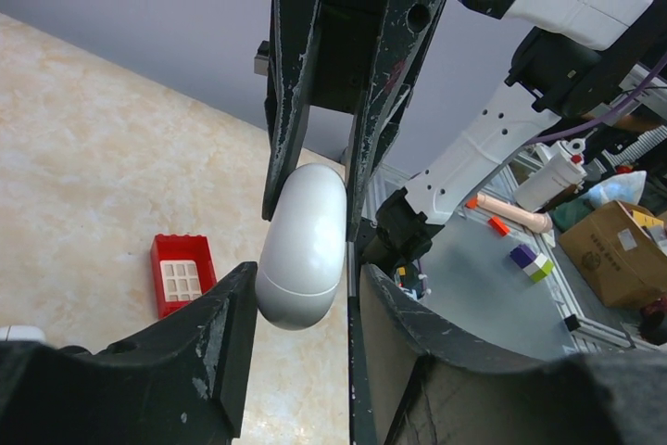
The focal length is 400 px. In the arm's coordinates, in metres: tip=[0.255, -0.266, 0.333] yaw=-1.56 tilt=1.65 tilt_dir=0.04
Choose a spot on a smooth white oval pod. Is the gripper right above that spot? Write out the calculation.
Smooth white oval pod: at (303, 254)
Going straight down, the gripper lands at: (305, 274)
Gap right in the picture: about -0.012 m
Gap up in the picture: about -0.017 m (measured in the arm's xy plane; from this camera angle, the point appears above the landing spot)
Picture right, in the arm's axes = (cos(yaw), sin(yaw)) = (cos(-1.56), sin(-1.56)) = (0.011, -1.000)
Picture up, in the arm's axes = (-sin(yaw), cos(yaw)) = (1.000, 0.011)
Move = gap right * picture right + gap up * picture up = -0.012 * (0.011, -1.000) + (-0.017) * (1.000, 0.011) = (-0.017, 0.012) m
Target = tip + move = (0.255, -0.266) + (-0.017, 0.012) = (0.238, -0.254) m
Distance to move = sqrt((-0.017)^2 + 0.012^2) = 0.021 m
Lined up (within 0.02 m)? 0.021 >= 0.02, so no
